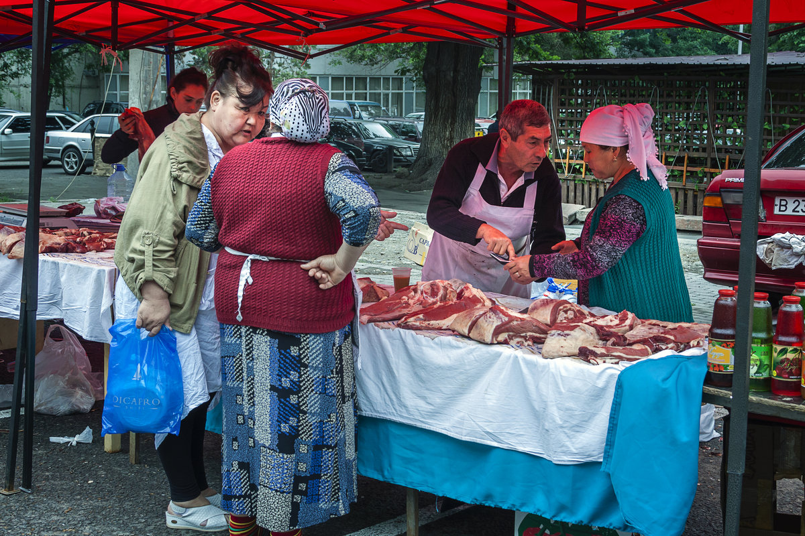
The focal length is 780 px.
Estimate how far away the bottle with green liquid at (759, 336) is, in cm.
232.0
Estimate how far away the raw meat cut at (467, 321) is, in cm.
293.9
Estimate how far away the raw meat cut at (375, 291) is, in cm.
364.5
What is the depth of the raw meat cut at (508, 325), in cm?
285.7
